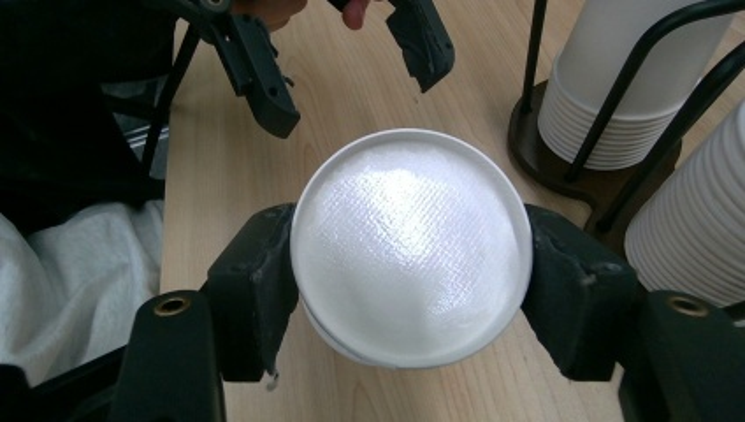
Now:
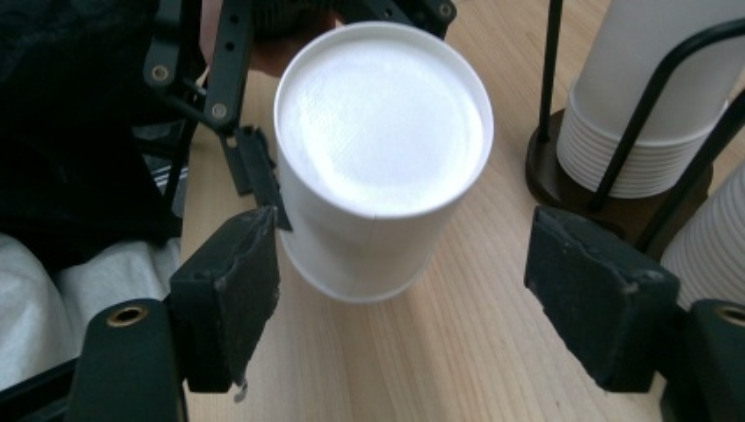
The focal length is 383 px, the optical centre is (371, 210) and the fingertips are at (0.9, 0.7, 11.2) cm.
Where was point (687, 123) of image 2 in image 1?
[661, 99]
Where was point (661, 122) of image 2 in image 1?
[637, 97]
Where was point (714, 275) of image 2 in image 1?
[673, 245]
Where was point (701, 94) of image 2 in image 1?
[676, 70]
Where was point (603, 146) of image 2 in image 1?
[582, 119]
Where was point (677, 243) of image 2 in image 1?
[642, 214]
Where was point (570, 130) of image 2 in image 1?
[551, 102]
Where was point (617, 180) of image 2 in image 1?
[593, 152]
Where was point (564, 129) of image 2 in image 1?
[546, 100]
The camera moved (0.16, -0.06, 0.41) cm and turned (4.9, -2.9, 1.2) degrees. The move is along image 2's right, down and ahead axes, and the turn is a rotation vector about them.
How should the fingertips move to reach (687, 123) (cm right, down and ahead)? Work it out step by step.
Same point in image 1: (661, 99)
Lens distortion: small
Corrected for the turn = (661, 99) rotated by (-4.9, 2.9, -1.2) degrees = (684, 124)
Disparity in x = 684 - 687 = -3 px, too small to triangulate
Depth by eye ≈ 18.7 cm
Right of the camera ≈ 15.6 cm
Down from the camera ≈ -4.3 cm
From the fingertips = (right, down, depth) - fingertips = (15.6, -4.3, 18.7) - (0.9, 0.7, 11.2) = (14.7, -5.0, 7.5) cm
Between the fingers? no
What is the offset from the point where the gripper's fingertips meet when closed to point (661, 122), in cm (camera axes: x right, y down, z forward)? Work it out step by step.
Same point in image 1: (637, 97)
Lens distortion: small
Corrected for the turn = (637, 97) rotated by (-4.9, 2.9, -1.2) degrees = (658, 123)
Disparity in x = 658 - 661 = -3 px, too small to triangulate
Depth by eye ≈ 18.7 cm
Right of the camera ≈ 14.3 cm
Down from the camera ≈ -4.4 cm
From the fingertips = (right, down, depth) - fingertips = (14.3, -4.4, 18.7) - (0.9, 0.7, 11.2) = (13.4, -5.1, 7.5) cm
Between the fingers? no
